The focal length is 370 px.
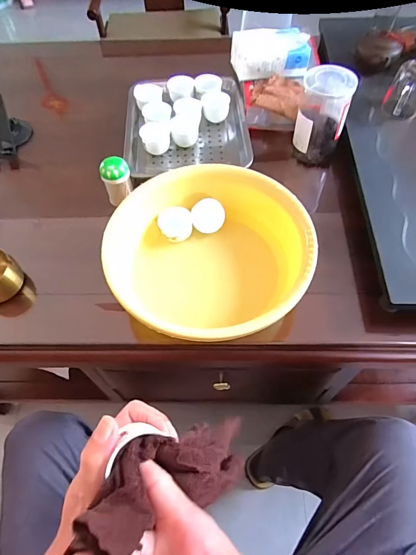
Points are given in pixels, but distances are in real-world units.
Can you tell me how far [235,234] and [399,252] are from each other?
24.3 centimetres

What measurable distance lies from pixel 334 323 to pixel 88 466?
452 mm

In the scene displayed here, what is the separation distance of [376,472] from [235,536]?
2.033ft

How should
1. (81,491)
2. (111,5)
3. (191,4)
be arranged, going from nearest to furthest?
(81,491), (191,4), (111,5)

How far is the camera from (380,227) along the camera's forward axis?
1.843 ft

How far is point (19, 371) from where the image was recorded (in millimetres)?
918

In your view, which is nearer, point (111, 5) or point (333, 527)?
point (333, 527)

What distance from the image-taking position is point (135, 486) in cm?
24.4

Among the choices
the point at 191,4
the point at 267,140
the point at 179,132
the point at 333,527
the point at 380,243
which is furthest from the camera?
the point at 191,4

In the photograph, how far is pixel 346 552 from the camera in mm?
443

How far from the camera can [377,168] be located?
625 millimetres

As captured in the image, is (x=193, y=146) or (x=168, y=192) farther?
(x=193, y=146)

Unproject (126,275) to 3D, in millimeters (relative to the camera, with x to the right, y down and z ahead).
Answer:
(-119, -3, 542)

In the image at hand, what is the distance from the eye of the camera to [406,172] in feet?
2.049

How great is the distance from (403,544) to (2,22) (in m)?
2.672

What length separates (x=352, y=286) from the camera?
622mm

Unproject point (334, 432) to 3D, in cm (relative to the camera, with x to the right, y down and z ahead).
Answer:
(20.4, 25.0, 59.7)

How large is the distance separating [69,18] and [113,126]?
173.6 centimetres

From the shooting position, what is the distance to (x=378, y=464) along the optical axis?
480 millimetres

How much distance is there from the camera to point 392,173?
0.621m

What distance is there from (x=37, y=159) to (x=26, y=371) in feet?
1.672

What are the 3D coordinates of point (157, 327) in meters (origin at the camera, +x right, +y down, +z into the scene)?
(-0.063, 0.062, 0.462)

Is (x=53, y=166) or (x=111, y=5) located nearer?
(x=53, y=166)
